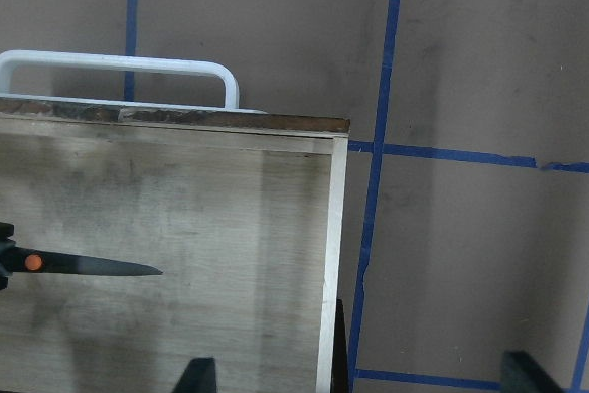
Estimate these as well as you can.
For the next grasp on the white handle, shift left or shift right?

left

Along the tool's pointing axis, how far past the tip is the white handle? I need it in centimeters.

approx. 16.5 centimetres

